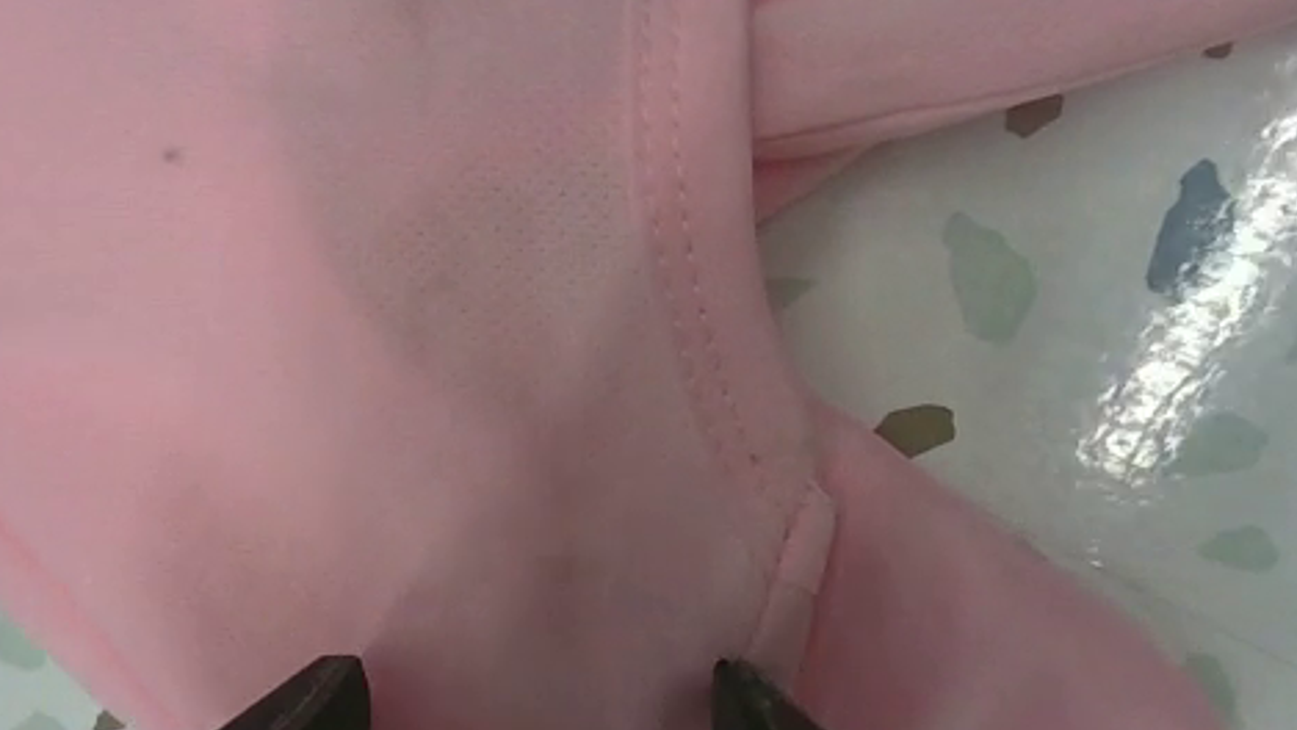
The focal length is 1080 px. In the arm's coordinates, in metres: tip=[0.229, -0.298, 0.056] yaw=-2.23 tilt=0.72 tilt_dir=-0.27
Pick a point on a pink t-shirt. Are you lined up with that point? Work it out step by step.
Pink t-shirt: at (385, 247)
Going straight down, the gripper lands at: (536, 681)
Error right in the image ≈ -0.016 m
Error up in the image ≈ 0.058 m
Image right, in the arm's axes = (cos(yaw), sin(yaw)) = (cos(-2.23), sin(-2.23)) = (-0.612, -0.790)
Image up, in the arm's axes = (-sin(yaw), cos(yaw)) = (0.790, -0.612)
Move = error right * image right + error up * image up = -0.016 * (-0.612, -0.790) + 0.058 * (0.790, -0.612) = (0.056, -0.023) m
Goal = tip + move = (0.229, -0.298) + (0.056, -0.023) = (0.285, -0.321) m
Distance to move = sqrt(0.056^2 + (-0.023)^2) = 0.061 m
Lined up (within 0.02 m)? 0.061 >= 0.02, so no
